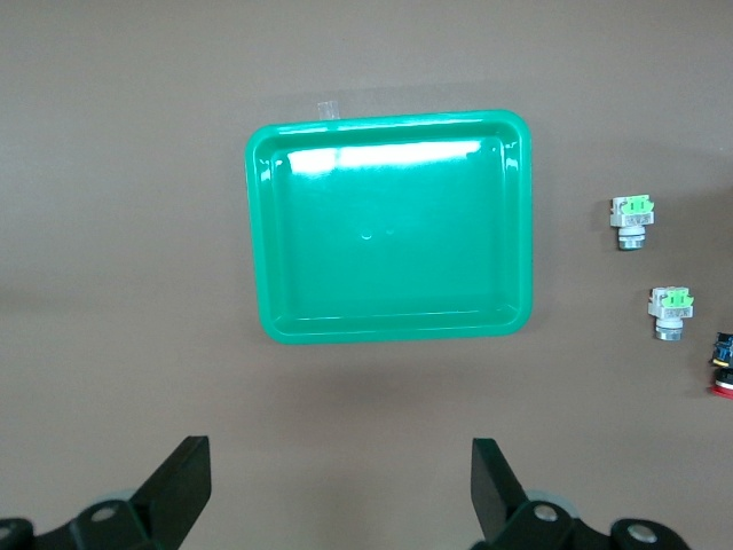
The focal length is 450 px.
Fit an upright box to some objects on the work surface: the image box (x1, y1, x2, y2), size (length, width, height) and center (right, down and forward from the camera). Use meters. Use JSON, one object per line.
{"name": "green plastic tray", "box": [245, 111, 531, 344], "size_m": [0.325, 0.262, 0.037], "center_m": [0.030, -0.053, 0.537]}

